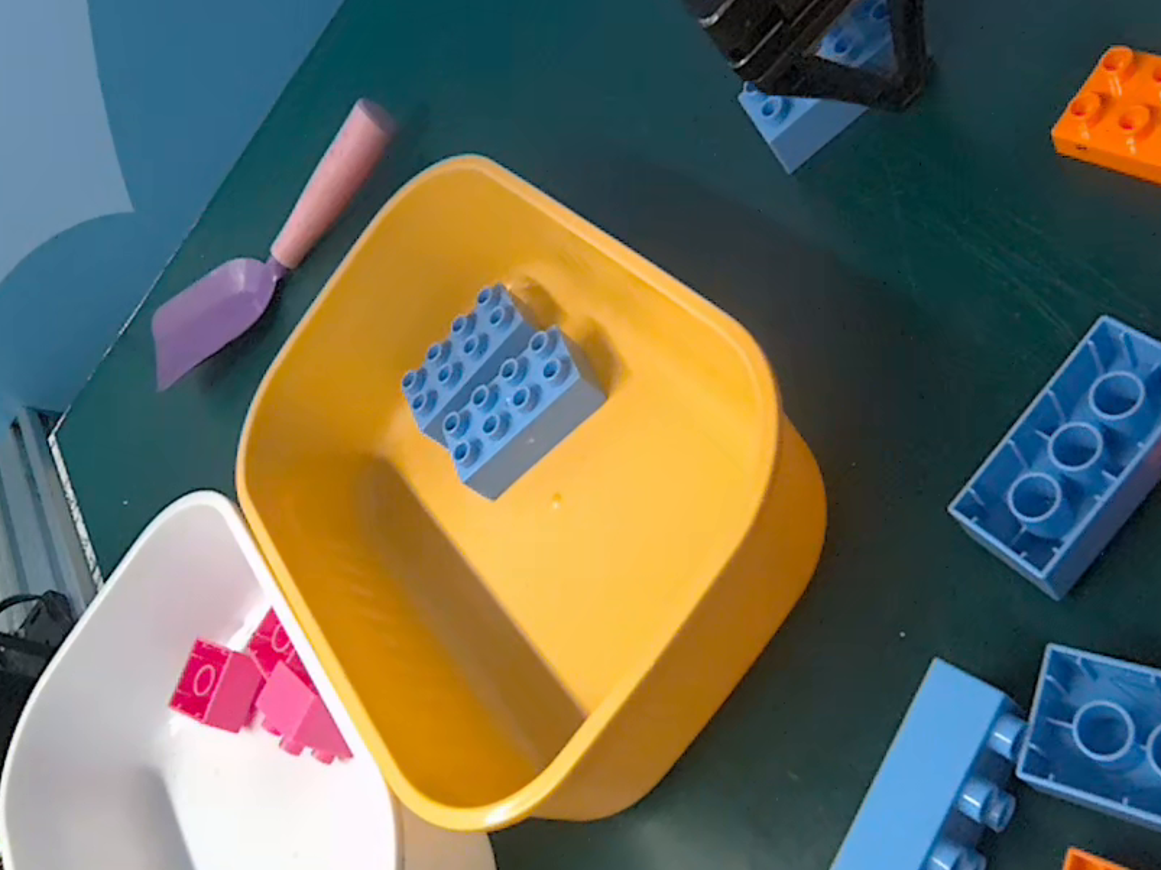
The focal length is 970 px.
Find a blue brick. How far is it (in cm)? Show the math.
Location: (1072, 473)
Edges: (1031, 405), (1144, 494)
Apparent size = sqrt((1144 - 1031)^2 + (494 - 405)^2) = 144 px
Physical size: about 3.6 cm
Depth = focal length * physical size / apparent size = 970 * 3.6 / 144 = 24.2 cm
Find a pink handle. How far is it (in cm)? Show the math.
Location: (359, 148)
Edges: (285, 268), (381, 110)
Apparent size = sqrt((381 - 285)^2 + (268 - 110)^2) = 185 px
Physical size: about 10.2 cm
Depth = focal length * physical size / apparent size = 970 * 10.2 / 185 = 53.5 cm
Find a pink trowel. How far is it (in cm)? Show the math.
Location: (214, 309)
Edges: (156, 367), (392, 124)
Apparent size = sqrt((392 - 156)^2 + (367 - 124)^2) = 339 px
Physical size: about 20.3 cm
Depth = focal length * physical size / apparent size = 970 * 20.3 / 339 = 58.1 cm
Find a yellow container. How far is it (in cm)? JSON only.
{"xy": [541, 629], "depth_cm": 36.2}
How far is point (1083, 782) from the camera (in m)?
0.23
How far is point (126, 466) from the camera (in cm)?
60.9
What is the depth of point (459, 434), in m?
0.40
